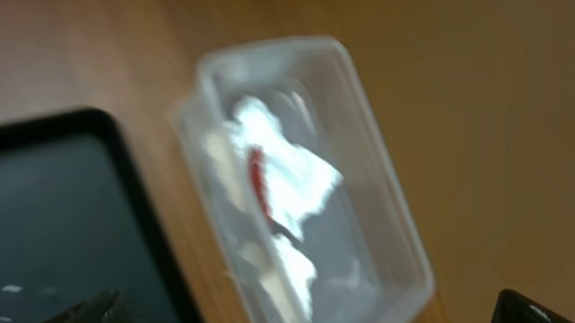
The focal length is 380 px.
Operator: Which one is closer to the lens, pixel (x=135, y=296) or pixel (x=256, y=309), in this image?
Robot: pixel (x=135, y=296)
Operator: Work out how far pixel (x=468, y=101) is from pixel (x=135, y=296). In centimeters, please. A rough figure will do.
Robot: 44
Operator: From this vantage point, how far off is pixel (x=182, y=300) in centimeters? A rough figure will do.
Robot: 37
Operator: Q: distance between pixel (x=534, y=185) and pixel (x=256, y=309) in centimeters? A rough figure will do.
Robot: 36
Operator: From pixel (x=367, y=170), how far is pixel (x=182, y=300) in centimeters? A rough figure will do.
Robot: 25
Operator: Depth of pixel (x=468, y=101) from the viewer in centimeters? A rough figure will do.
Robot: 47
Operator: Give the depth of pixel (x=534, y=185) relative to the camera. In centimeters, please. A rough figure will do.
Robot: 44
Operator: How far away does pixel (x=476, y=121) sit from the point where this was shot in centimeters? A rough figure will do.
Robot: 47
